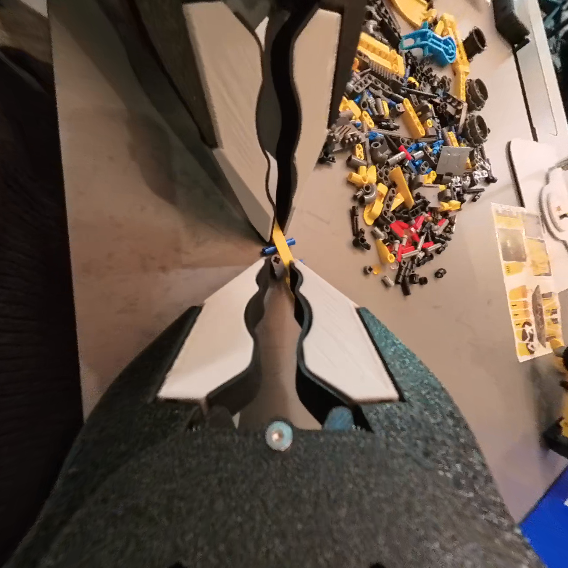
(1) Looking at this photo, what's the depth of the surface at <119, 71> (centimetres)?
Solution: 13.5 centimeters.
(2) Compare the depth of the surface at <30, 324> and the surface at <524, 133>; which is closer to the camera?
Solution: The surface at <30, 324>.
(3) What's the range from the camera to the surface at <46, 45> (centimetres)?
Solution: 69.0 centimeters.
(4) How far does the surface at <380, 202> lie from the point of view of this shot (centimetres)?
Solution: 20.1 centimeters.
